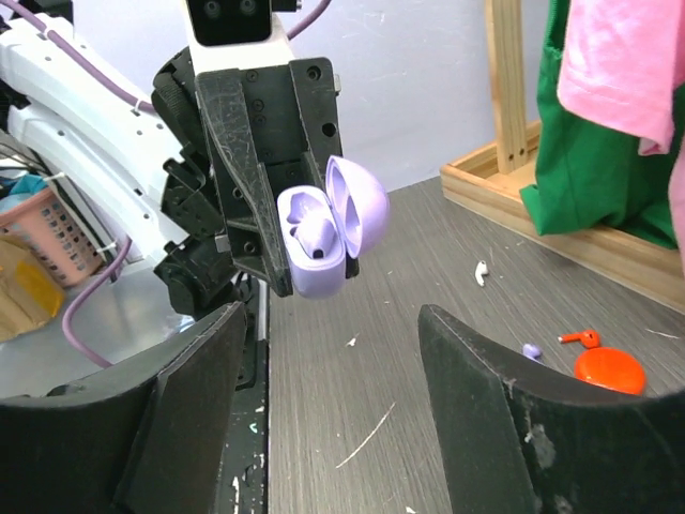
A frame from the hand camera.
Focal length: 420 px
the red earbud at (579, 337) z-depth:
0.39 metres.
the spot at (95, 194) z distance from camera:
0.42 metres.
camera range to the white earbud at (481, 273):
0.49 metres.
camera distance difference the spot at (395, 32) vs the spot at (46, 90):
0.30 metres.
